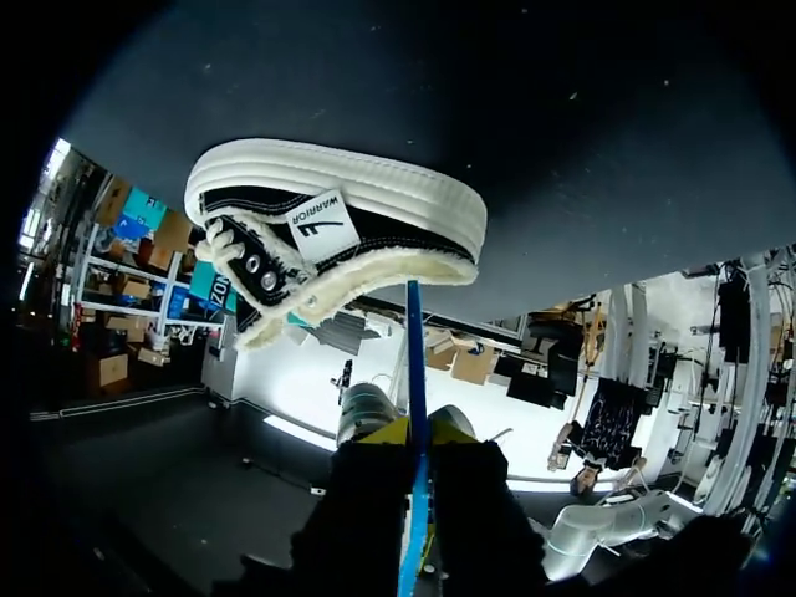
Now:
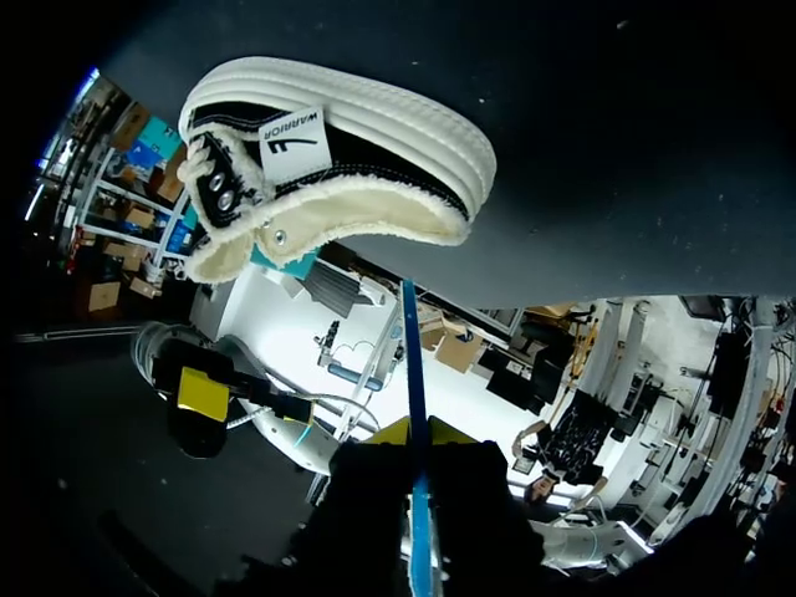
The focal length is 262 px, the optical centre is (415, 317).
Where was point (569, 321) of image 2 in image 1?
[573, 312]
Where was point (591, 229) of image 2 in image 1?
[572, 244]
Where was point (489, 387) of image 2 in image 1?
[509, 393]
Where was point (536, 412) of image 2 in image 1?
[560, 406]
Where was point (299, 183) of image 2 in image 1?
[336, 260]
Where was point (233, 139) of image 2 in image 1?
[257, 223]
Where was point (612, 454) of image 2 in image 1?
[643, 429]
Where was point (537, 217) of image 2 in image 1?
[526, 242]
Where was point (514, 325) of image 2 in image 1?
[521, 328]
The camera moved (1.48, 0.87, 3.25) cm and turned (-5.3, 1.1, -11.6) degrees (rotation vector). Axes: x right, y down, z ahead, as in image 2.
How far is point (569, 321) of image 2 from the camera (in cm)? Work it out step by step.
Match in image 1: (573, 312)
Lens distortion: too large to triangulate
Depth ≈ 235.0 cm
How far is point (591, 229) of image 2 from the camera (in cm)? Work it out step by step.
Match in image 1: (572, 244)
Lens distortion: too large to triangulate
Depth ≈ 12.3 cm
